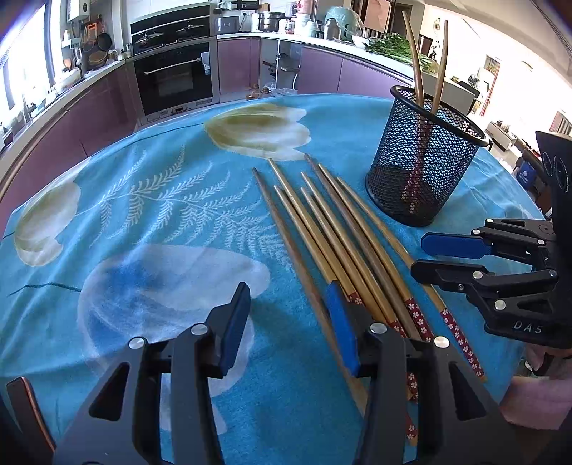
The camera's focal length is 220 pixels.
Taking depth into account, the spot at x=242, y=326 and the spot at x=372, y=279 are 8.8 centimetres apart.
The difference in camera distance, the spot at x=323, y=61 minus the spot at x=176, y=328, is 79.8 centimetres.
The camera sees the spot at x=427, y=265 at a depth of 12.4 centimetres.
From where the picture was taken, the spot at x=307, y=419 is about 8.6 centimetres away.
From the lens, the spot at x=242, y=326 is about 9.8 centimetres away.
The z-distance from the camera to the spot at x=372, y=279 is 13.7 centimetres.
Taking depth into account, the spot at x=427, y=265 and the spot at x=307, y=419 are 12.0 centimetres apart.
